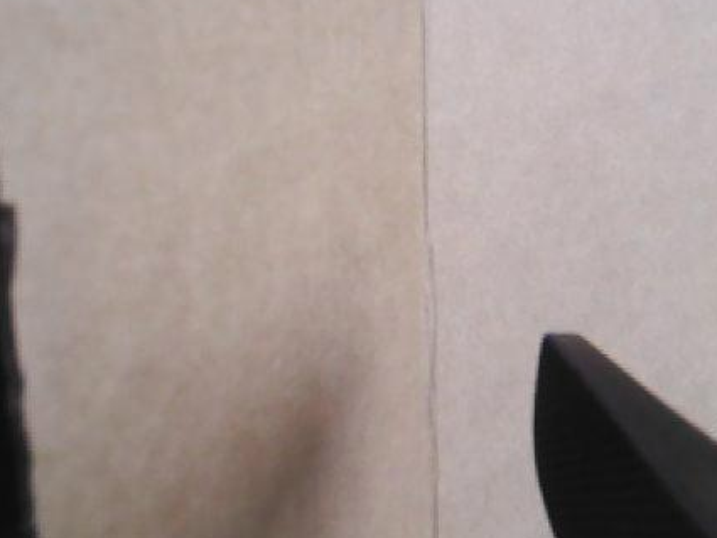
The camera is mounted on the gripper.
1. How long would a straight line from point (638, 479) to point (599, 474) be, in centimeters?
About 1.0 centimeters
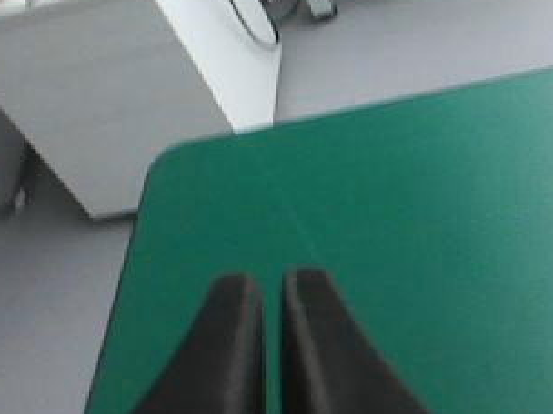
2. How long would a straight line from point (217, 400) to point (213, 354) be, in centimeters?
About 0.9 centimeters
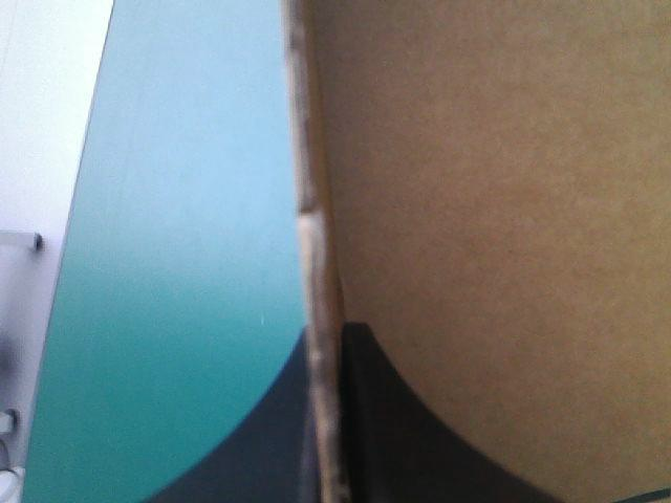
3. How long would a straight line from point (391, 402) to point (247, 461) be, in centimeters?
About 2.6 centimeters
